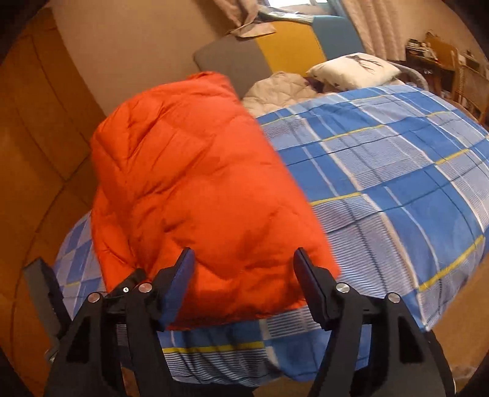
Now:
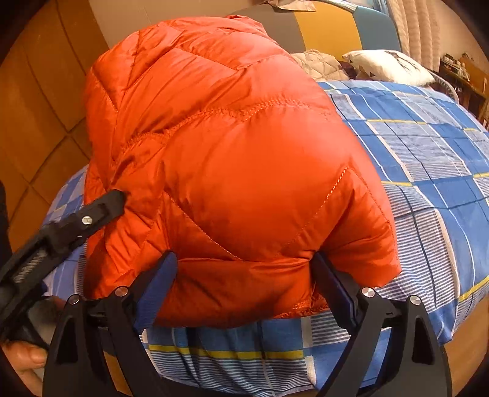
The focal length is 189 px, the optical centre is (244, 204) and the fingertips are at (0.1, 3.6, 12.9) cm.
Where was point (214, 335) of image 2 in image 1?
[200, 335]
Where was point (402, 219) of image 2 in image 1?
[345, 229]
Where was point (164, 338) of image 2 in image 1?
[168, 342]
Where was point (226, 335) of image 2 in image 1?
[208, 333]
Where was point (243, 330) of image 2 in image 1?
[219, 329]
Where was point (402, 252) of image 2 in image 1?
[346, 257]
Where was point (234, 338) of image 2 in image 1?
[213, 335]
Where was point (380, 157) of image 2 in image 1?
[330, 175]
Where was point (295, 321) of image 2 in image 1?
[254, 320]
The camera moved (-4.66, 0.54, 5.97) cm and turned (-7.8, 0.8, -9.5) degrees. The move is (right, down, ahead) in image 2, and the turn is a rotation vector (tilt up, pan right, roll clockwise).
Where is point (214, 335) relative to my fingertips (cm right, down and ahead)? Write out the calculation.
Same point in image 1: (200, 335)
Lens distortion: too large to triangulate
Depth by eye ≈ 12.1 cm
Right of the camera ≈ -2.4 cm
Down from the camera ≈ 10.3 cm
Offset = (right, down, depth) - fingertips = (-2.4, 10.3, 12.1) - (0.1, 3.6, 12.9) = (-2.5, 6.7, -0.8) cm
Is that point where the fingertips would close? no
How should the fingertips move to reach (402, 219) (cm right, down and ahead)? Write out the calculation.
Same point in image 1: (345, 229)
Lens distortion: too large to triangulate
Depth by eye ≈ 13.6 cm
Right of the camera ≈ 15.5 cm
Down from the camera ≈ 1.4 cm
Offset = (right, down, depth) - fingertips = (15.5, 1.4, 13.6) - (0.1, 3.6, 12.9) = (15.4, -2.2, 0.7) cm
Is that point where the fingertips would close? no
